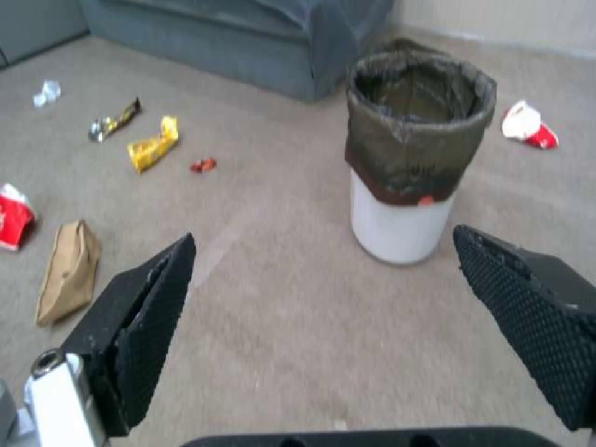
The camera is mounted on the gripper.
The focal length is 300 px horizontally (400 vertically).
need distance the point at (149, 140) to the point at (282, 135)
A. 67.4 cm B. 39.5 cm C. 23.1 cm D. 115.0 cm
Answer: B
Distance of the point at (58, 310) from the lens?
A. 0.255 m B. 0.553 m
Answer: B
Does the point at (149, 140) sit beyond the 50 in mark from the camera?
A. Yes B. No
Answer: B
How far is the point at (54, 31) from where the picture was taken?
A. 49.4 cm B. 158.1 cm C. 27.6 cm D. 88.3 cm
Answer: B
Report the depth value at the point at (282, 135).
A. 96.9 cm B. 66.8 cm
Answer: A
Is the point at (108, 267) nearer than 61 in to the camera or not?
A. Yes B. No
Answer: A
